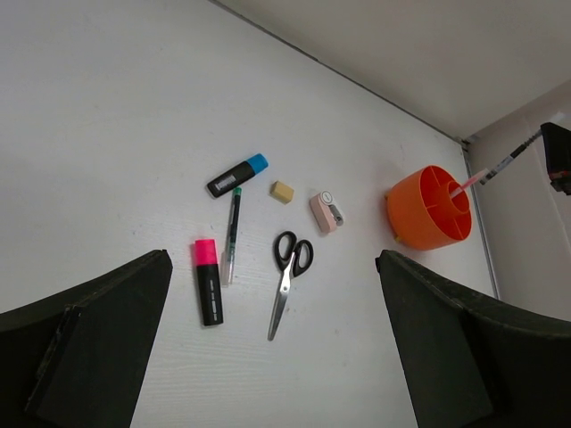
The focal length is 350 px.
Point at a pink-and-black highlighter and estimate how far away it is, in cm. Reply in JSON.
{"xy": [205, 247], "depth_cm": 42.9}
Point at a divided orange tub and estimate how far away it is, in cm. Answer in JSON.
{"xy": [429, 220], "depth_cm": 58.2}
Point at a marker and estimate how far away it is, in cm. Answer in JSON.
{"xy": [236, 195], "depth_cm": 49.4}
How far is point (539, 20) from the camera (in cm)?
65.6
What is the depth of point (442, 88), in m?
0.817
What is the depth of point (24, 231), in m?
0.348
